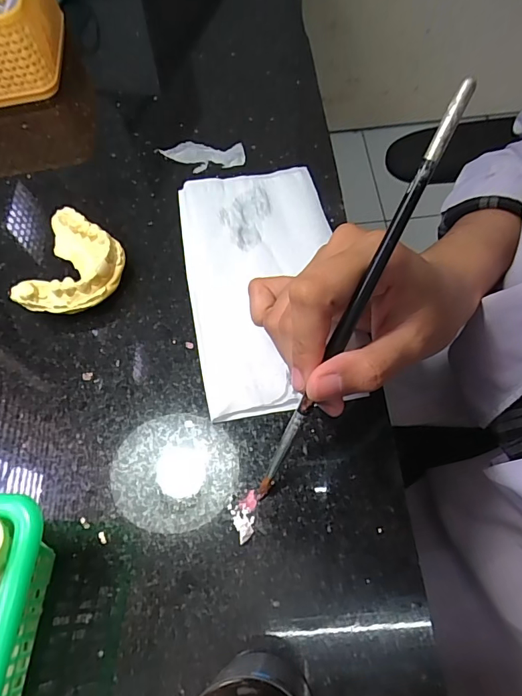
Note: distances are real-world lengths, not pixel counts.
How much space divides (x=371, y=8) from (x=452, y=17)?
0.249 meters

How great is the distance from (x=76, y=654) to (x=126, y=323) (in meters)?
0.167

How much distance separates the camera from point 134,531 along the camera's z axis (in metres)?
0.217

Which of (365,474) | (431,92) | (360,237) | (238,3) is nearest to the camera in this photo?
(360,237)

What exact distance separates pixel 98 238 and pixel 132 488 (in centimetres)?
15.0

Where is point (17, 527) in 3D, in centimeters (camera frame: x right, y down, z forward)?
(-9.3, 6.8, 16.9)

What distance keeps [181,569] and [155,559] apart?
0.013m

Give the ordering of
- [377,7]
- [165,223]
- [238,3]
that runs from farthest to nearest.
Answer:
[377,7]
[238,3]
[165,223]

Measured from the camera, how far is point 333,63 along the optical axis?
48.56 inches

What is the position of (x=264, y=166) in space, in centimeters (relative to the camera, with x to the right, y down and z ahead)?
(0.3, -13.2, 32.3)

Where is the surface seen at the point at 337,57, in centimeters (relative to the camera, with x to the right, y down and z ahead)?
(21.1, -80.1, 122.5)

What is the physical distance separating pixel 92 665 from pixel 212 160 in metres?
0.308

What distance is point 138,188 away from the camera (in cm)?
32.2

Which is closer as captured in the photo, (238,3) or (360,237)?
(360,237)

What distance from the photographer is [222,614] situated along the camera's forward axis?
19.8 cm

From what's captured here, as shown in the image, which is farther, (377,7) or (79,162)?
(377,7)

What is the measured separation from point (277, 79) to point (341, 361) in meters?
0.290

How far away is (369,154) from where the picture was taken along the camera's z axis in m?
1.447

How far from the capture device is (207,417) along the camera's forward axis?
240 millimetres

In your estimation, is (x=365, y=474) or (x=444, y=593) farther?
(x=444, y=593)

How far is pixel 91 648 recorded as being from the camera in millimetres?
196

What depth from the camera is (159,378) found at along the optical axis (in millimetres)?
252

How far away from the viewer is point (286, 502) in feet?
0.715
